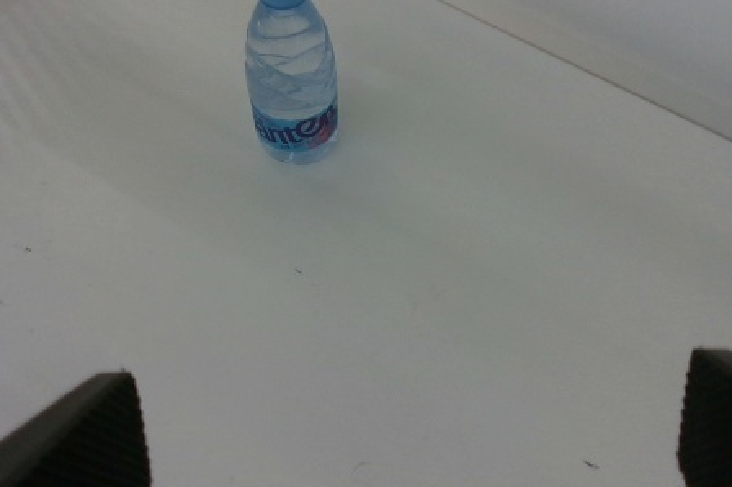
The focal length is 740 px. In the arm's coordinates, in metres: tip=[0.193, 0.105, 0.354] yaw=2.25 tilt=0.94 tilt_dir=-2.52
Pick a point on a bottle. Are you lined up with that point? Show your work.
Bottle: pixel (296, 62)
Going straight down, the gripper lands: below the image
Offset right in the image ≈ -0.049 m
Offset up in the image ≈ 0.344 m
Image right, in the arm's axes = (cos(yaw), sin(yaw)) = (cos(2.25), sin(2.25)) = (-0.628, 0.778)
Image up, in the arm's axes = (-sin(yaw), cos(yaw)) = (-0.778, -0.628)
Move = offset right × image right + offset up × image up = -0.049 × (-0.628, 0.778) + 0.344 × (-0.778, -0.628) = (-0.237, -0.254) m
Goal = tip + move = (0.193, 0.105) + (-0.237, -0.254) = (-0.044, -0.149) m
Length of the move = √((-0.237)² + (-0.254)²) = 0.347 m
Lined up (within 0.02 m)? 0.347 ≥ 0.02, so no
